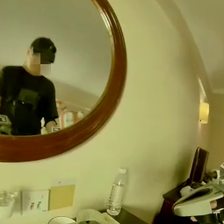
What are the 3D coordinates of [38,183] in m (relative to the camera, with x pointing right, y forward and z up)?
(-0.227, 0.324, -0.215)

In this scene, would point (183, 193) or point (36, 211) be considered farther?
point (183, 193)

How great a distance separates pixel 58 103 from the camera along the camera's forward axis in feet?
1.307

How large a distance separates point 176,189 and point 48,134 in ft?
5.025

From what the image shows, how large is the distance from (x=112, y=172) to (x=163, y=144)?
0.571 m

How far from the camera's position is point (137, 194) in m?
0.740

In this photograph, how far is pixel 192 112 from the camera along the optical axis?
1.724m

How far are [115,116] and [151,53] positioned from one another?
542mm

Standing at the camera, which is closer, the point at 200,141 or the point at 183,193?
the point at 183,193

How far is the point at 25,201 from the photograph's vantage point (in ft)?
0.921

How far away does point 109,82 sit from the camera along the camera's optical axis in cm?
56.7

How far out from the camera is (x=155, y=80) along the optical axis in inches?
35.09

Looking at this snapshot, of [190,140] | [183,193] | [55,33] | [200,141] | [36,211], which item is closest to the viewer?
[36,211]

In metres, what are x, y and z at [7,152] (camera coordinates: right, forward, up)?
(-0.263, 0.260, -0.088)

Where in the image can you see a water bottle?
(115, 191)

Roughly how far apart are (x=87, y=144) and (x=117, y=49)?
43.2 centimetres

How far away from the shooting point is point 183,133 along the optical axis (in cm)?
138.8

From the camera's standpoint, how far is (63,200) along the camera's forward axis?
0.379 metres
